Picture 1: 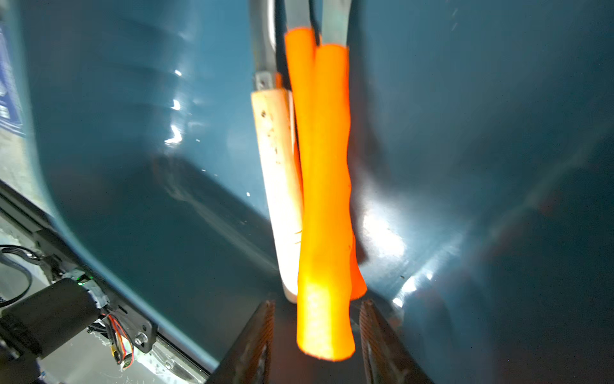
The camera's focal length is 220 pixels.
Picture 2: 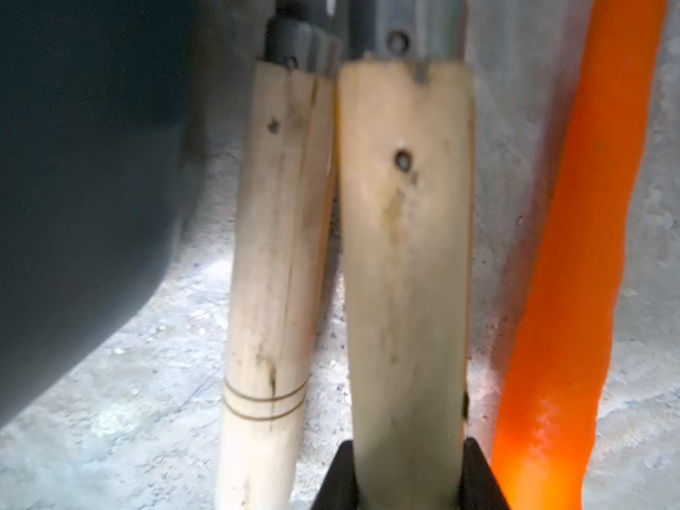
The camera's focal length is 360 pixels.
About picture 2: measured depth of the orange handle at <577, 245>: 8 cm
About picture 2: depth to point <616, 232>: 8 cm
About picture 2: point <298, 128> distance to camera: 8 cm
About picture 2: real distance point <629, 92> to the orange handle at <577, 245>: 3 cm
